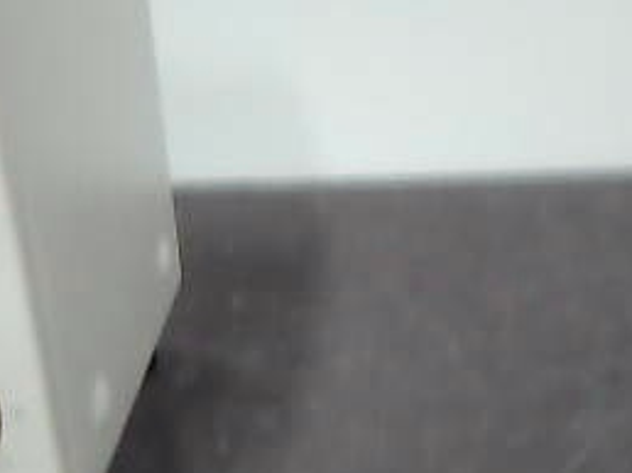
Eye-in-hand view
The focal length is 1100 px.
Find the real distance, not the image one, between the spot at (x=50, y=50) and the spot at (x=304, y=91). Give it in centimeters. It's about 39.5 cm.
i need the depth for the spot at (x=304, y=91)
Give it in centimeters. Approximately 70.7 cm.
Estimate depth: the spot at (x=351, y=354). Give it in centimeters. Around 49.5 cm.
